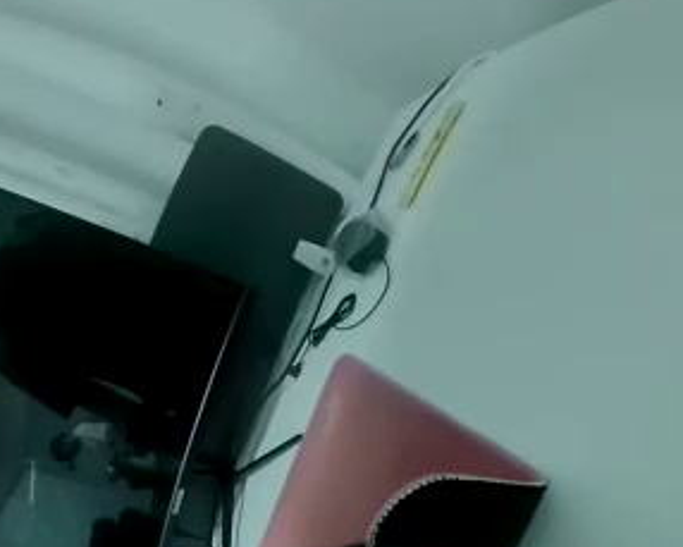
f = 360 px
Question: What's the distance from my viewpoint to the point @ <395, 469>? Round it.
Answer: 10 inches

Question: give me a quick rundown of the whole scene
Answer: Tilted view of a pale surface with a glossy dark screen on the left and a dark rounded panel behind it. A thin black cable, a small white piece and a narrow yellow strip sit near the middle and top. A pinkish-red item with a black section and a beaded-looking edge is at the bottom.

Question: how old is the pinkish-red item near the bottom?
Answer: Can't tell its age from a photo.

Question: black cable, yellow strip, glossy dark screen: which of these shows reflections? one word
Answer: Screen

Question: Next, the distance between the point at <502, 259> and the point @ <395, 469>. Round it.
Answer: 7 inches

